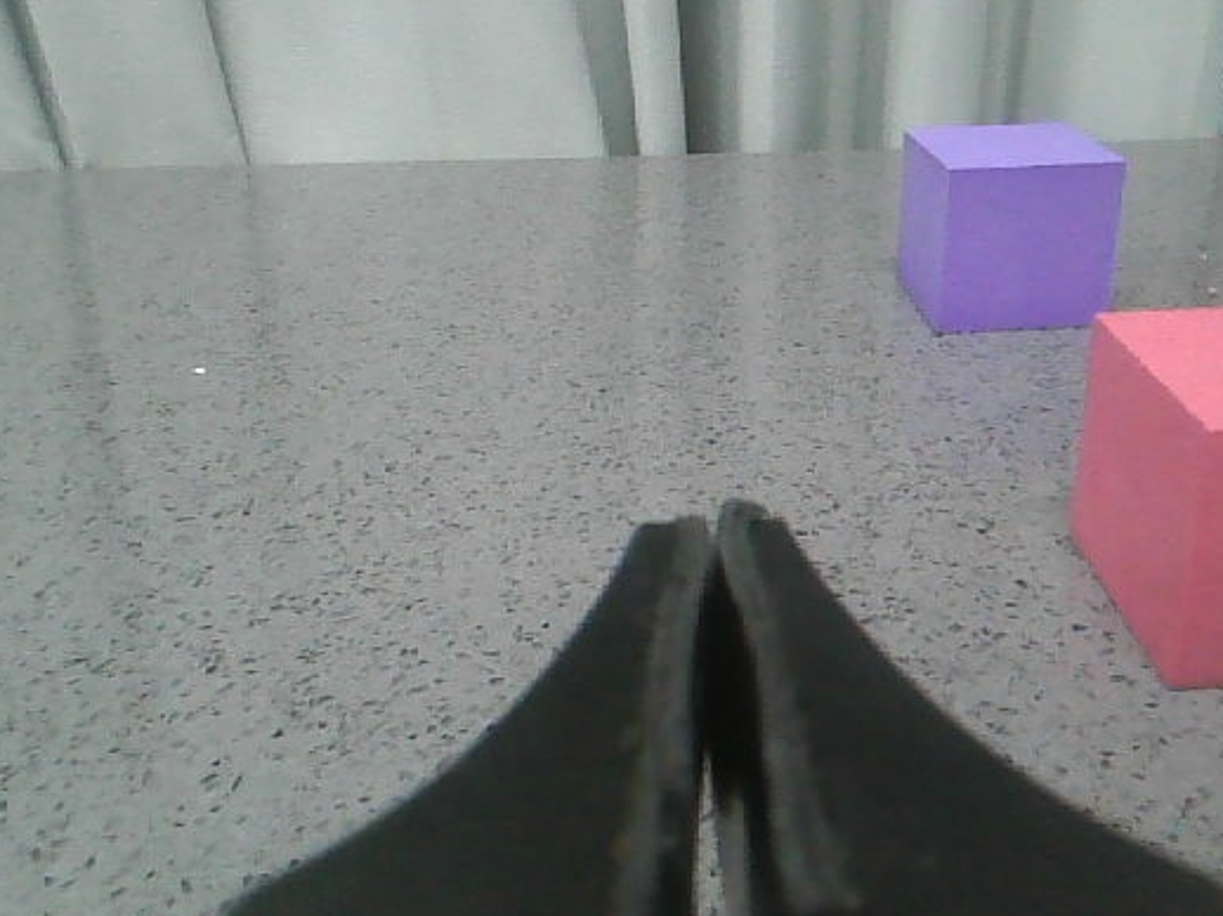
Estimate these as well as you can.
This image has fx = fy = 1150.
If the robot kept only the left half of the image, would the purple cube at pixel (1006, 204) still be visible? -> no
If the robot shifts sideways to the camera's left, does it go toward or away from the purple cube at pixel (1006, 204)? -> away from
